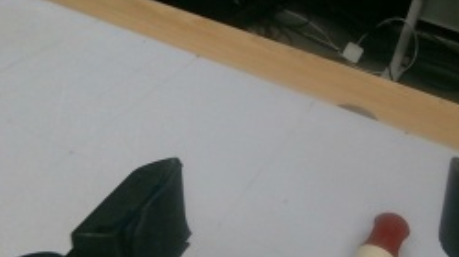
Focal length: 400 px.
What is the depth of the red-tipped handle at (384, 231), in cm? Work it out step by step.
True span ≈ 1.7 cm
Edge pixels: (374, 227), (402, 239)
Span in pixels = sqrt((402 - 374)^2 + (239 - 227)^2) = 30 px
Distance = focal length * true span / span in pixels = 400 * 1.7 / 30 = 22.7 cm
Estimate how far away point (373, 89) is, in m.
0.389
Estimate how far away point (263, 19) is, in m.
1.794
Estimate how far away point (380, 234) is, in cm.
21.9
